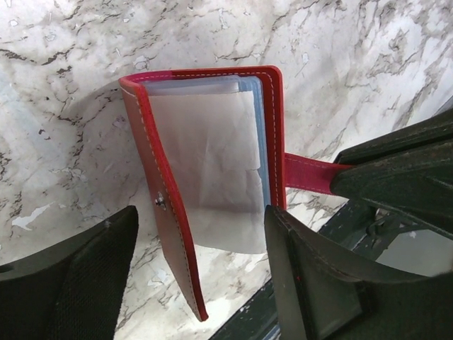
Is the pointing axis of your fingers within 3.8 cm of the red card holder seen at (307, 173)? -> no
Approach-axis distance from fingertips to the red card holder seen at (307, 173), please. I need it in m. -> Approximately 0.011 m.
